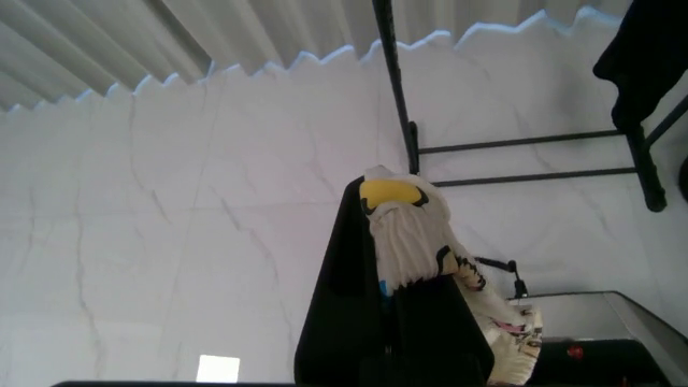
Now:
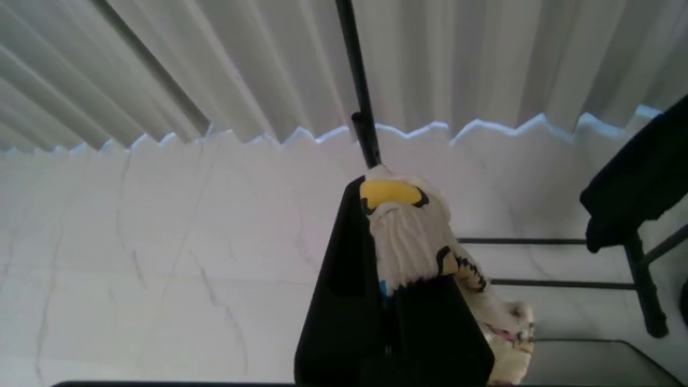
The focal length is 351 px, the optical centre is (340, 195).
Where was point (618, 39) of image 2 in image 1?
out of view
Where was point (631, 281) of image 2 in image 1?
[632, 165]
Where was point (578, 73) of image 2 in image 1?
out of view
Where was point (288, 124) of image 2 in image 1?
[291, 48]
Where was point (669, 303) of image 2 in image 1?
[668, 180]
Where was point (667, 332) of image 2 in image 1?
[665, 205]
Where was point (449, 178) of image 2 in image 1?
[455, 90]
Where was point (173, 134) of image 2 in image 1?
[176, 75]
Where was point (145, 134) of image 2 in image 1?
[149, 75]
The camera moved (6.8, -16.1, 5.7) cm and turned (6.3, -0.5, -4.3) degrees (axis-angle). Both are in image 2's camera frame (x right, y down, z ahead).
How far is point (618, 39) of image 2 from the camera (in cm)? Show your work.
In image 1: out of view, so can't triangulate
Depth ≈ 101.0 cm
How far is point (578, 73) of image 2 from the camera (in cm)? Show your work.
In image 1: out of view, so can't triangulate
Depth ≈ 112.6 cm
